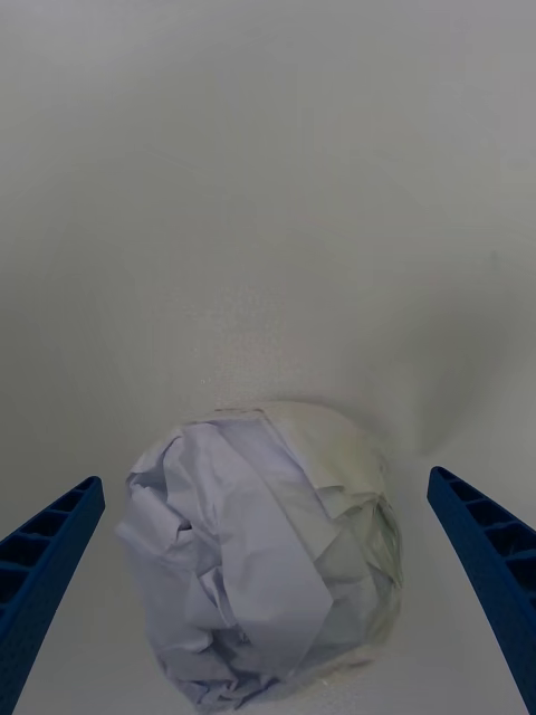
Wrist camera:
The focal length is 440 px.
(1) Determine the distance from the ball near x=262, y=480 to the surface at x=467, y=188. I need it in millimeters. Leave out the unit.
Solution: 130
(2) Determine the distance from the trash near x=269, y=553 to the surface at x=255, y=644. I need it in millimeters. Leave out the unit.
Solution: 16
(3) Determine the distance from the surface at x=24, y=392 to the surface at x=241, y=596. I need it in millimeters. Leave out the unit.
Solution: 128
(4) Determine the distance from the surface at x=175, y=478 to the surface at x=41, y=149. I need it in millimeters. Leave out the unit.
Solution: 149
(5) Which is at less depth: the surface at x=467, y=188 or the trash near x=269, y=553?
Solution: trash near x=269, y=553
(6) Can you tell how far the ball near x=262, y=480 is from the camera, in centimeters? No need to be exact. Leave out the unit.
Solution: 9
